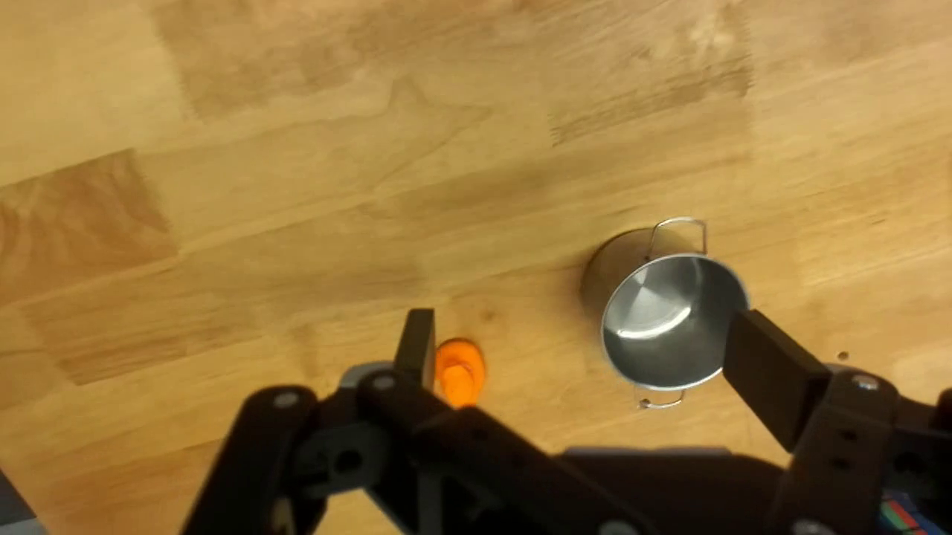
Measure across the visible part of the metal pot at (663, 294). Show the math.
Physical size: about 11.1 cm
Edges: (621, 234), (711, 378)
Size in pixels = sqrt((711 - 621)^2 + (378 - 234)^2) = 170 px
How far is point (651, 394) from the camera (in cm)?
43.7
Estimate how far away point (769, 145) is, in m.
0.367
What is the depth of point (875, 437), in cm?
9.1
